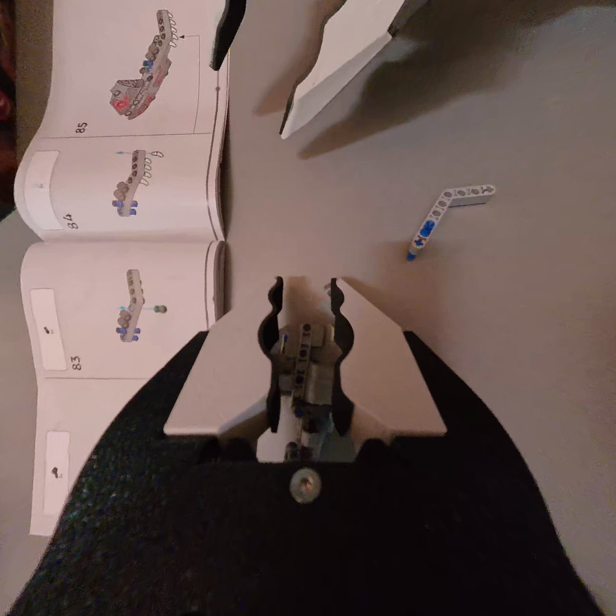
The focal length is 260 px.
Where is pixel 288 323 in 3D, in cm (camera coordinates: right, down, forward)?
(-1.3, 1.0, 16.8)

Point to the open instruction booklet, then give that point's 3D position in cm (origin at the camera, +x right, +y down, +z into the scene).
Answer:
(100, 186), at (-13.0, -7.6, 16.1)

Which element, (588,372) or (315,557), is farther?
(588,372)

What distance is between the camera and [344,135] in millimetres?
171

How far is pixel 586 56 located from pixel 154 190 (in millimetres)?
285

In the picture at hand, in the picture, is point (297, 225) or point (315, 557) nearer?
point (315, 557)

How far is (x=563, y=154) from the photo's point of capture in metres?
0.162

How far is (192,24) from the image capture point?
0.589ft

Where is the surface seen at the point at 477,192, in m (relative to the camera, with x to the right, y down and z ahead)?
(0.105, -0.072, 0.160)

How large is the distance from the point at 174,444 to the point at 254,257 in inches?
5.08

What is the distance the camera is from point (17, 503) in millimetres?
173

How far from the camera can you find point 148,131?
0.170m

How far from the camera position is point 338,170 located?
0.171m

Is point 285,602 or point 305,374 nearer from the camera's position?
point 285,602

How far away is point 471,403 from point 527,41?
0.240 m

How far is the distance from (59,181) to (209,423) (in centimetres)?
19.5

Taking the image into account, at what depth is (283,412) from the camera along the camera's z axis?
16.6cm

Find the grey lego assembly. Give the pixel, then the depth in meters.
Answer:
(305, 366), 0.156 meters

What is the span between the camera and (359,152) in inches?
6.70
